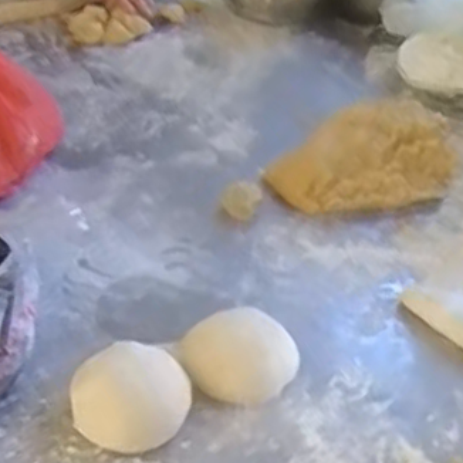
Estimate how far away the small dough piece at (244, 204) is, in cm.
106.6
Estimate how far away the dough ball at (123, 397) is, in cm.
76.9
